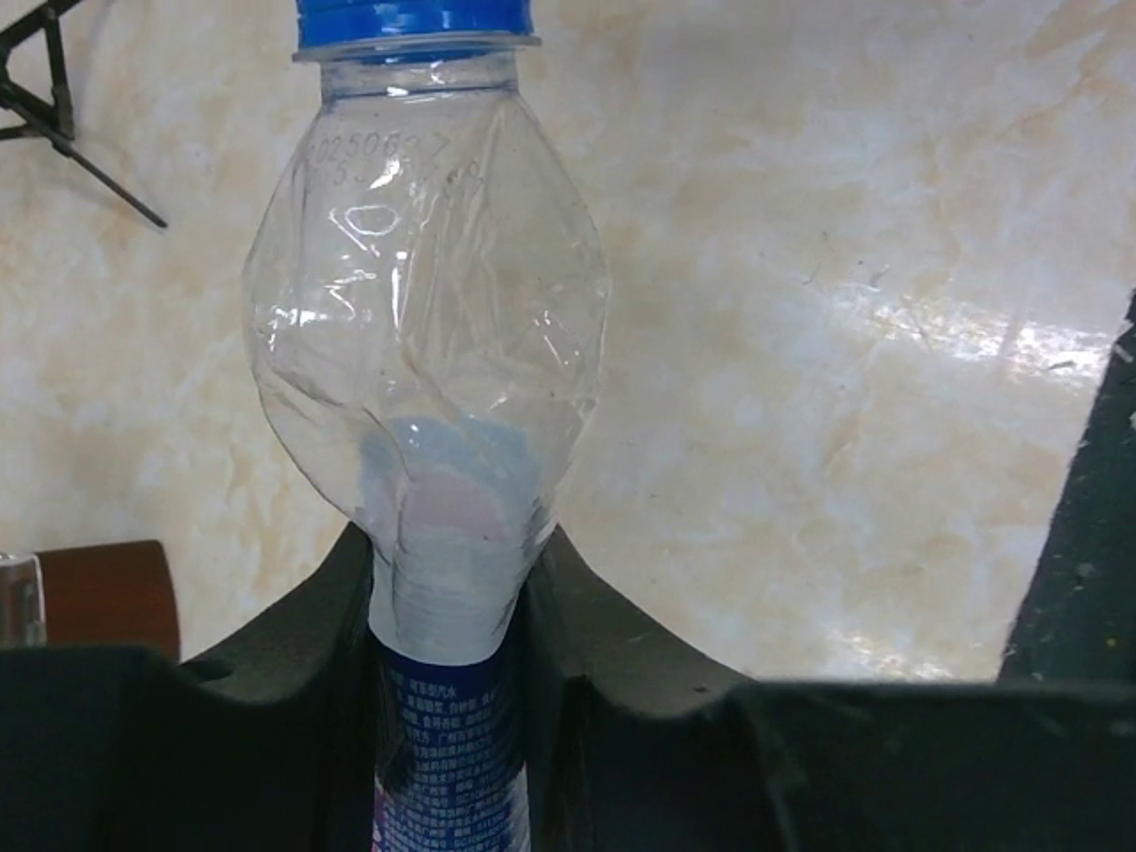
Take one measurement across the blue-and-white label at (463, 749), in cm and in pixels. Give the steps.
Actual span ≈ 1.9 cm
Edges: (393, 749), (520, 749)
Apparent span = 520 - 393 = 127 px
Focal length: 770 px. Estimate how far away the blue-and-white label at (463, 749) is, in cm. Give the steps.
Distance from the camera = focal length * actual span / apparent span = 770 * 1.9 / 127 = 11.5 cm
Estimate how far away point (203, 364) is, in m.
0.386
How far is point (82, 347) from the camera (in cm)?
42.2
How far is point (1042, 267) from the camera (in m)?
0.252
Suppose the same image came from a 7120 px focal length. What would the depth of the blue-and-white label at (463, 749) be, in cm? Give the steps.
Distance from the camera = focal length * actual span / apparent span = 7120 * 1.9 / 127 = 106.5 cm
